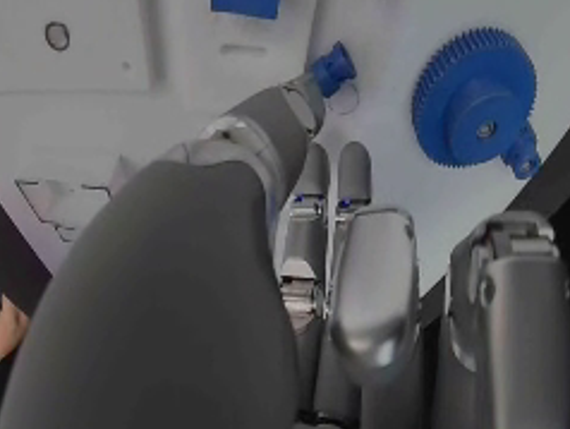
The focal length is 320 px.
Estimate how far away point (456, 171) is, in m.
0.16
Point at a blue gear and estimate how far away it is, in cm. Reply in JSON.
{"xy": [465, 99], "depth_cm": 11.1}
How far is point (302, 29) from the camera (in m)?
0.11
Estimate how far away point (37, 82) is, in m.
0.13
